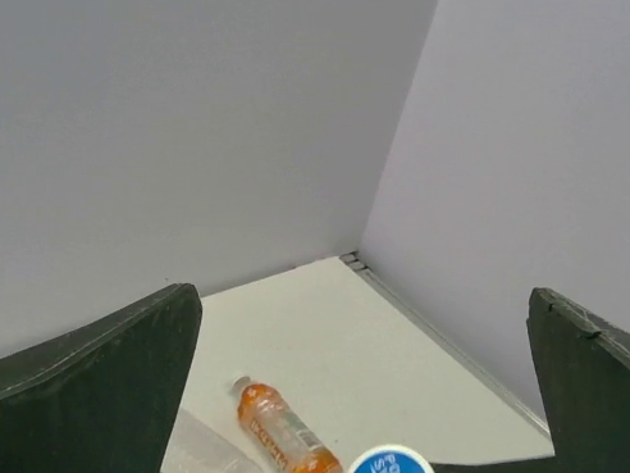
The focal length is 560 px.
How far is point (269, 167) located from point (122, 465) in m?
0.858

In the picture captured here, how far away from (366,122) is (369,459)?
0.929 metres

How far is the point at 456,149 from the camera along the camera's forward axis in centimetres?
102.3

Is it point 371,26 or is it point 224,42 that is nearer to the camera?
point 224,42

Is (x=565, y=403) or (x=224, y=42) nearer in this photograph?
(x=565, y=403)

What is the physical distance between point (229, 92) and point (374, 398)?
0.528 meters

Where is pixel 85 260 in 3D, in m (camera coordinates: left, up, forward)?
(0.322, -0.034, 0.828)

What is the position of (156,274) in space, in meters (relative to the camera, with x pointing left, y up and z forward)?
(0.251, -0.062, 0.931)

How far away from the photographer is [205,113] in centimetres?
81.1

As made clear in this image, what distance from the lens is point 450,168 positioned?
41.13 inches

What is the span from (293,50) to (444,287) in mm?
552

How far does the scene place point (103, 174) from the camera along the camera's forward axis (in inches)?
30.30

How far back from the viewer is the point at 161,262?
92.4 centimetres

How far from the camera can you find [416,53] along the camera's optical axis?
1.027 metres

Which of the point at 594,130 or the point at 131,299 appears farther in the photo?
the point at 131,299

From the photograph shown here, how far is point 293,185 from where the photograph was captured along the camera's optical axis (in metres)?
1.018

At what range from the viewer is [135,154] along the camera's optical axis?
780 mm

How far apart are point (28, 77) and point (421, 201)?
0.717 meters

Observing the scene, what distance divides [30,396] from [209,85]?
2.455 ft

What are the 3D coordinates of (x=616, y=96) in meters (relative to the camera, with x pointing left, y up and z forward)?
(-0.453, 0.210, 0.781)

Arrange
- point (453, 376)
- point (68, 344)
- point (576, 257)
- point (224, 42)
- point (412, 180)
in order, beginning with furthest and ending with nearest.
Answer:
point (412, 180) → point (453, 376) → point (576, 257) → point (224, 42) → point (68, 344)

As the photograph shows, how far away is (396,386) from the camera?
937mm

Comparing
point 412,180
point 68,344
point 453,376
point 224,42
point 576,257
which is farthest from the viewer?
point 412,180
